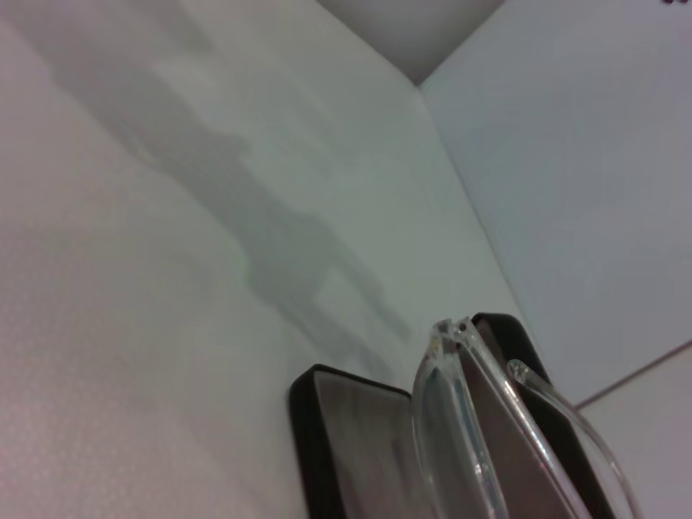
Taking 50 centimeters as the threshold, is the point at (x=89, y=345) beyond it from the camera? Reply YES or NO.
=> NO
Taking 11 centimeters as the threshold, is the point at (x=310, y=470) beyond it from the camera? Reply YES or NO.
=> YES
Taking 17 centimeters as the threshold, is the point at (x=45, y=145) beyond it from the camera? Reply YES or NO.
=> YES
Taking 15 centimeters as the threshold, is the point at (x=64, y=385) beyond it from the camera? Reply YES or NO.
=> YES
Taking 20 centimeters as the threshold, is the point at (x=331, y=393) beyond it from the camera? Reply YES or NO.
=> YES
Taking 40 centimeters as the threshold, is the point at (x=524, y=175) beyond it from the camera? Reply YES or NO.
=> YES
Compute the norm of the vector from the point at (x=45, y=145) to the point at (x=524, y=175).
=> approx. 40.7 centimeters
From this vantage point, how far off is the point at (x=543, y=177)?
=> approx. 54.9 centimeters
